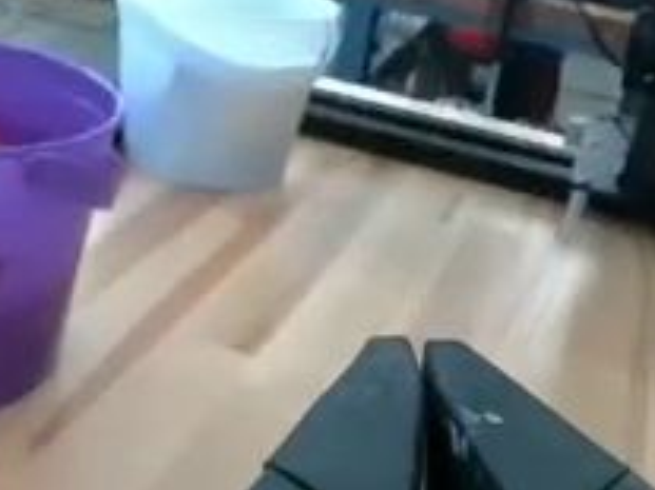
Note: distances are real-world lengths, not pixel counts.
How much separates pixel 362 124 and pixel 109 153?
422mm

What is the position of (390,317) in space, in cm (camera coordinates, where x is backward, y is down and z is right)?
(-53.7, 3.8, 3.3)

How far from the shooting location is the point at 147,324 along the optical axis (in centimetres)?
48.8

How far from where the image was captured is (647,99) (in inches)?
28.05

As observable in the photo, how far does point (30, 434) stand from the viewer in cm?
39.6

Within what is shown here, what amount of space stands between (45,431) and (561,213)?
0.442 m

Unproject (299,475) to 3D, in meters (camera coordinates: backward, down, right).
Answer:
(-0.073, 0.016, -0.002)

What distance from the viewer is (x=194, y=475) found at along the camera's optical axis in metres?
0.390

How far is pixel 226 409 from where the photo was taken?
1.426 ft

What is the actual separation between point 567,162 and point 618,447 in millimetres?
372

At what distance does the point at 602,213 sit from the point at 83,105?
419 mm

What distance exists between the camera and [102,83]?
1.475 ft

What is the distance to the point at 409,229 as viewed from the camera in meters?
0.655

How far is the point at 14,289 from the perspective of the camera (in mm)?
386

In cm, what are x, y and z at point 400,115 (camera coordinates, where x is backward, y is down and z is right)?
(-82.3, -10.5, 5.9)

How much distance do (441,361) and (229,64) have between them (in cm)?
50.7

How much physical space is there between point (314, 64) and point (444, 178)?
6.64 inches

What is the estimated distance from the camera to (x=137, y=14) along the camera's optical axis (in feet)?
1.984
